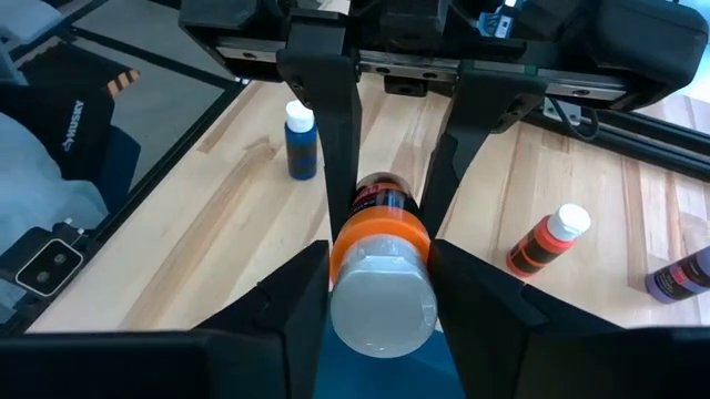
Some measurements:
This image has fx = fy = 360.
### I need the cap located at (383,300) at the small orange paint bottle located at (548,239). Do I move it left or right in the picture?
Right

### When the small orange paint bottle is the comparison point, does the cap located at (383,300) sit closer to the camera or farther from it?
Closer

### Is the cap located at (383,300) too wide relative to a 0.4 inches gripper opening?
Yep

